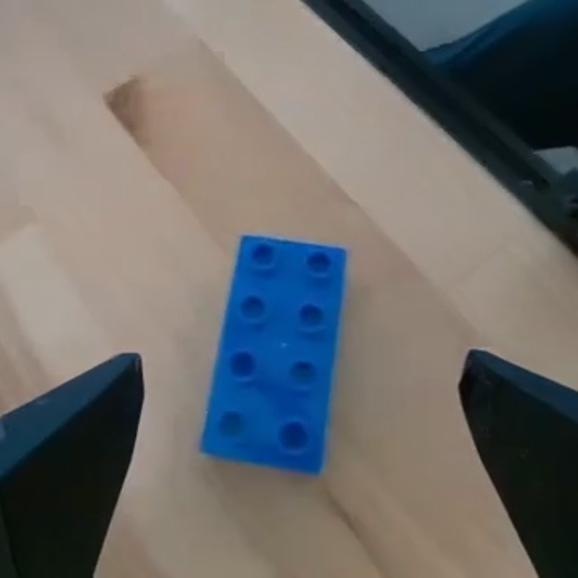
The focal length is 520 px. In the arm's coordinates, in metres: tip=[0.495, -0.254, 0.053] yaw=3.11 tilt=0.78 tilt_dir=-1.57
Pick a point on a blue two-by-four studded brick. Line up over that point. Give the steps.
Blue two-by-four studded brick: at (267, 423)
Where the gripper would land: (298, 412)
Error right in the picture ~ -0.008 m
Error up in the picture ~ -0.002 m
Picture right, in the arm's axes = (cos(yaw), sin(yaw)) = (cos(3.11), sin(3.11)) = (-1.000, 0.032)
Picture up, in the arm's axes = (-sin(yaw), cos(yaw)) = (-0.032, -1.000)
Move = error right * picture right + error up * picture up = -0.008 * (-1.000, 0.032) + (-0.002) * (-0.032, -1.000) = (0.008, 0.002) m
New position = tip + move = (0.495, -0.254) + (0.008, 0.002) = (0.503, -0.252) m
Distance to move = sqrt(0.008**2 + 0.002**2) = 0.008 m
Lined up before moving (within 0.02 m)? 0.008 < 0.02, so yes
